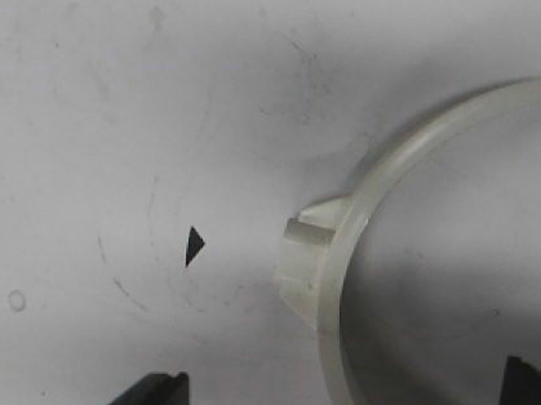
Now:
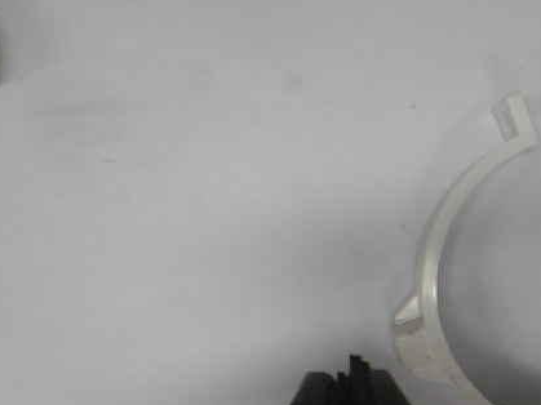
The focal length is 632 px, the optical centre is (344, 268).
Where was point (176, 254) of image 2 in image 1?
out of view
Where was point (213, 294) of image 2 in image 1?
out of view
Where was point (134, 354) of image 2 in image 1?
out of view
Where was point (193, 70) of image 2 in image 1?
out of view
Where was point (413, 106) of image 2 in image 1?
out of view
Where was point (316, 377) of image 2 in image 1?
on the gripper
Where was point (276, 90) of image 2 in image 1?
out of view
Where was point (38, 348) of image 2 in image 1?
out of view
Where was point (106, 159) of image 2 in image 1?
out of view
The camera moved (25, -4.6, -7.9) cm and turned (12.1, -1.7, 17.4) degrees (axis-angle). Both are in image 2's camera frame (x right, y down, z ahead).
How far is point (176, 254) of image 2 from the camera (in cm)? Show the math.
Match in image 1: out of view, so can't triangulate
Depth by eye ≈ 25.2 cm
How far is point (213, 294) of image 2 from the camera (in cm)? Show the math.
Match in image 1: out of view, so can't triangulate
Depth by eye ≈ 25.2 cm
